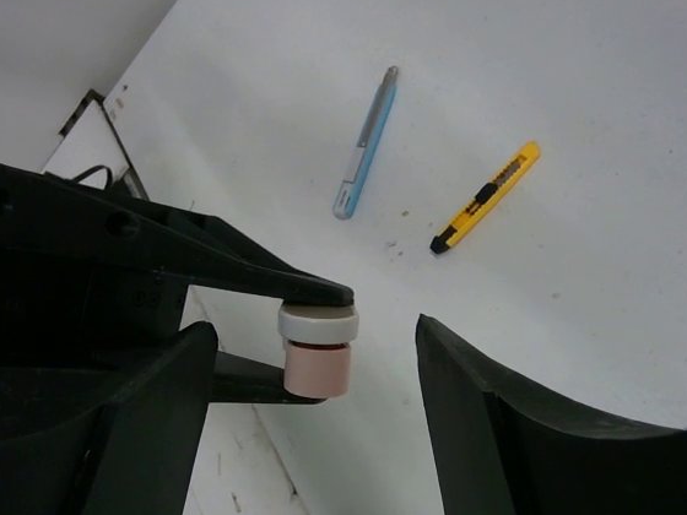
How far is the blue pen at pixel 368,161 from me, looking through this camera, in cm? 42
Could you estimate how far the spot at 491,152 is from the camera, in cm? 36
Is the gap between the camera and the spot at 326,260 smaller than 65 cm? Yes.
